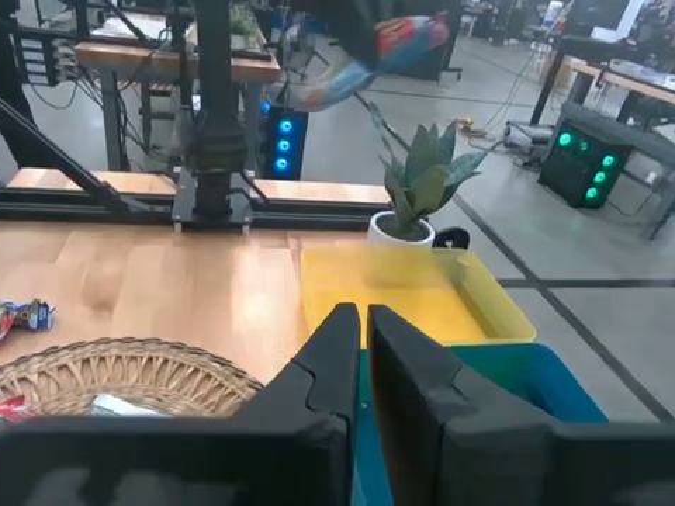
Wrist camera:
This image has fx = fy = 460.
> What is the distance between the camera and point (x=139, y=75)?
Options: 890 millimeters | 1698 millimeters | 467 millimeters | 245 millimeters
1698 millimeters
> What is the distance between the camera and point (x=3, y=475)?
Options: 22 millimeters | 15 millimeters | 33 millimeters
33 millimeters
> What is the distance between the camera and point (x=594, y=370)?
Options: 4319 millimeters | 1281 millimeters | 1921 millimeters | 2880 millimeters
1921 millimeters
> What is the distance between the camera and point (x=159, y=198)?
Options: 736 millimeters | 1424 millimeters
736 millimeters
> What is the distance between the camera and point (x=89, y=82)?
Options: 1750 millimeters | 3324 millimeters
1750 millimeters
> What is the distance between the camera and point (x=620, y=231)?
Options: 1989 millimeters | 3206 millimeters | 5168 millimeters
3206 millimeters
